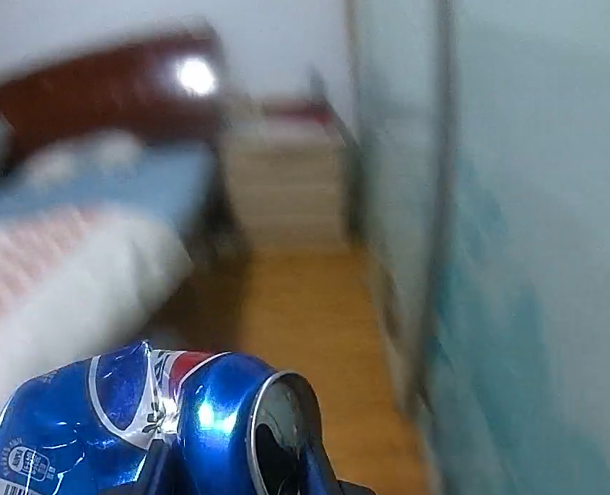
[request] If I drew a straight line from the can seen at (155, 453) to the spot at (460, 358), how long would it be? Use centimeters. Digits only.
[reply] 73.8
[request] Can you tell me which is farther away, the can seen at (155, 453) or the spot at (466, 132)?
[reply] spot at (466, 132)
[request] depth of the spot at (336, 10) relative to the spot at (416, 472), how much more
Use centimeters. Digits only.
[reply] 105.1
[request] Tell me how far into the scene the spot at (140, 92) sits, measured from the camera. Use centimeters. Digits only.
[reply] 195.1
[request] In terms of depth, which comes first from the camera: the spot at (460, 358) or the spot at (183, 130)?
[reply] spot at (460, 358)
